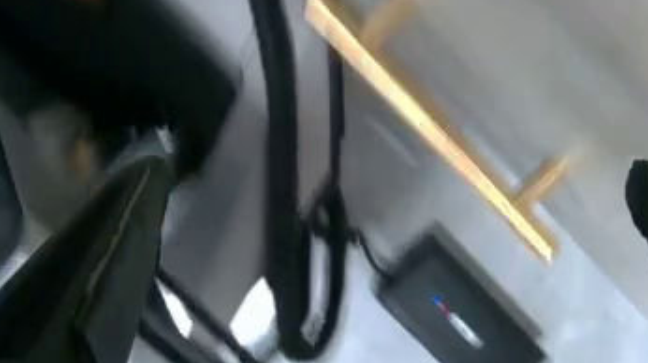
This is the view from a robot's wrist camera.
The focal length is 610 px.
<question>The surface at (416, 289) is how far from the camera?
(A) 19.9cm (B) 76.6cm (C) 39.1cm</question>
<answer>B</answer>
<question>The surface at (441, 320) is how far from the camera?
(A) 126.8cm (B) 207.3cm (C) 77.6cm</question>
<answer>C</answer>
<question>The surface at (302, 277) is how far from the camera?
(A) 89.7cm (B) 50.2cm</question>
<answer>B</answer>
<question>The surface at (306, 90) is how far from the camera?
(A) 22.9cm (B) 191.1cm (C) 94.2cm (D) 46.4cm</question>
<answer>D</answer>
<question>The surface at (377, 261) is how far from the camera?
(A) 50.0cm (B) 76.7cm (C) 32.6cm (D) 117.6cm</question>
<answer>B</answer>
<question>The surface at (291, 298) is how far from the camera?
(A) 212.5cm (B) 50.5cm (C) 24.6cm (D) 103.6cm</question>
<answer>B</answer>
